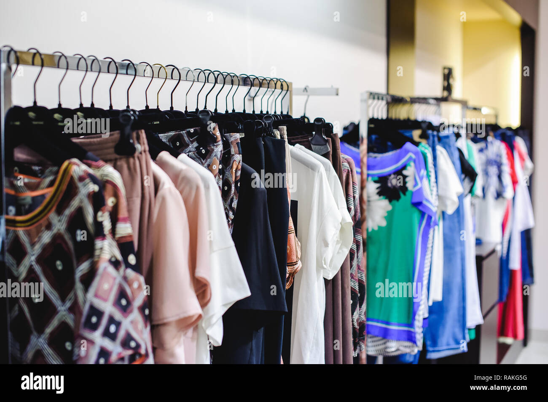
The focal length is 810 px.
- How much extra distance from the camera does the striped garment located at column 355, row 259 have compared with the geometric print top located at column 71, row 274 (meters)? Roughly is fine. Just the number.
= 0.8
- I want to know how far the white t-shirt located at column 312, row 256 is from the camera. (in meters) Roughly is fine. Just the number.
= 2.3
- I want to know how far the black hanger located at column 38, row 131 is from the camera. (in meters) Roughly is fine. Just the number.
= 1.8
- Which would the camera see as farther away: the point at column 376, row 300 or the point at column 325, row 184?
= point at column 376, row 300
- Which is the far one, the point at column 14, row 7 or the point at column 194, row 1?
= point at column 194, row 1
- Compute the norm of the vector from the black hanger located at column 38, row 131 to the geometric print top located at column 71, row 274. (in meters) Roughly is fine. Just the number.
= 0.3
